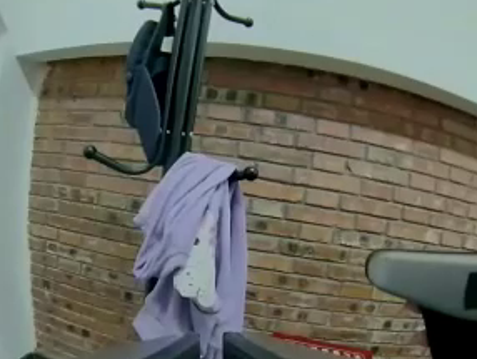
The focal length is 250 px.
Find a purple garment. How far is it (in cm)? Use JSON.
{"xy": [197, 186], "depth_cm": 33.8}
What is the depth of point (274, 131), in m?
0.773
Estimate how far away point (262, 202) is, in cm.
80.1
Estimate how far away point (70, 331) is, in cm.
98.5
